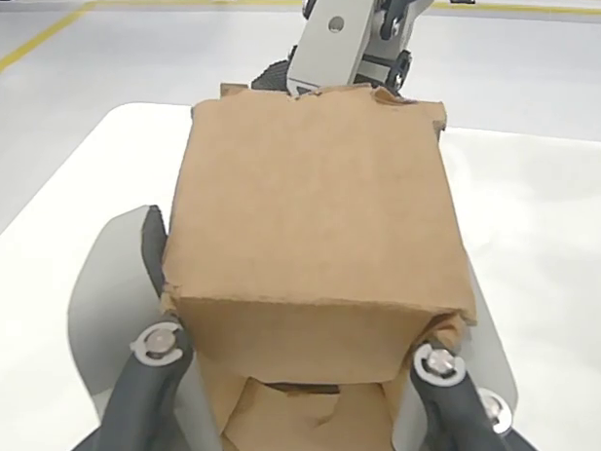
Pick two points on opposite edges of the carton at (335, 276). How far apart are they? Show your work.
Physical size ≈ 6.4 cm
Edge pixels: (165, 276), (469, 276)
Size in pixels = 469 - 165 = 304 px
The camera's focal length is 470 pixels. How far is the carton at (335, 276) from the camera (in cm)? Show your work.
Depth = focal length * physical size / size in pixels = 470 * 6.4 / 304 = 9.9 cm
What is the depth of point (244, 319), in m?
0.099
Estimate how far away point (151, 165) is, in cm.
47.0
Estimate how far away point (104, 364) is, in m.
0.098
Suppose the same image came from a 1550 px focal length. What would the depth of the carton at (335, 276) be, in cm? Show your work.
Depth = focal length * physical size / size in pixels = 1550 * 6.4 / 304 = 32.6 cm
